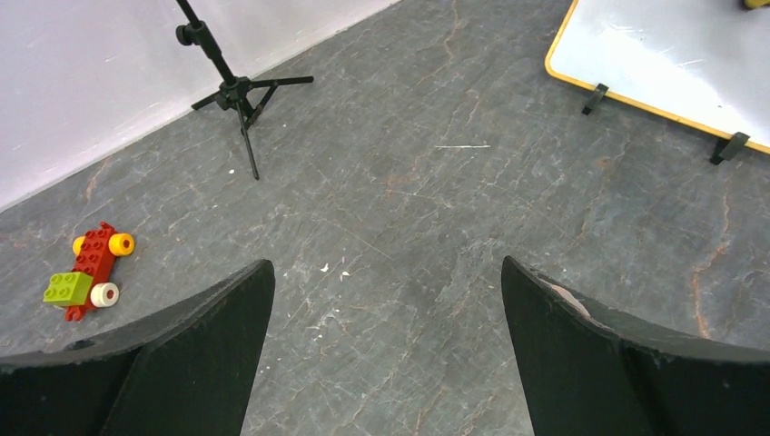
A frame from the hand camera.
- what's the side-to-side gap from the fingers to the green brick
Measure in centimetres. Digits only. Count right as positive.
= -34.2
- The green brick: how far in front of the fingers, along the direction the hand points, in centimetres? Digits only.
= 12.7
